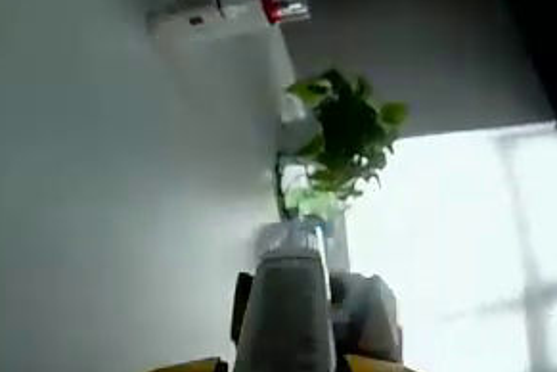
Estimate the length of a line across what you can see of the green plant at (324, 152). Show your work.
Actual size ≈ 39.4 cm
Endpoints: (307, 193), (358, 78)
Apparent size = sqrt((358 - 307)^2 + (193 - 78)^2) = 126 px
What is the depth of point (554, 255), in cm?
223.7
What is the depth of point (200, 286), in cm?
45.3
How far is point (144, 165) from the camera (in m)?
0.361
